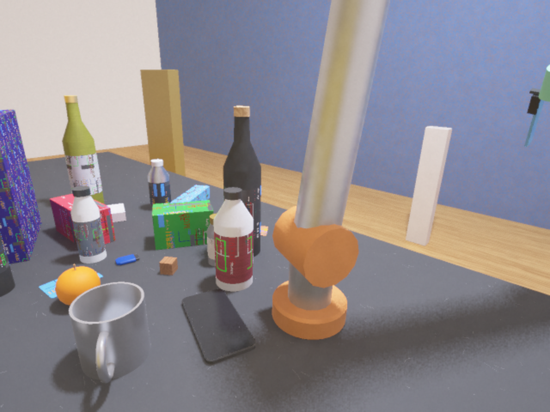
the bottle near (87, 226) z distance from camera: 631 mm
the phone near (217, 326) depth (from camera): 484 mm
closer to viewer the mug near (116, 332) vs the point at (447, 219): the mug near (116, 332)
camera range to the point at (248, 275): 586 mm
the point at (180, 217) camera depth: 705 mm
distance between the phone near (217, 326) and the bottle near (87, 226): 340 mm
closer one (the point at (340, 116), the point at (97, 280)): the point at (340, 116)
3D dist the point at (340, 116) to the mug near (116, 332): 367 mm
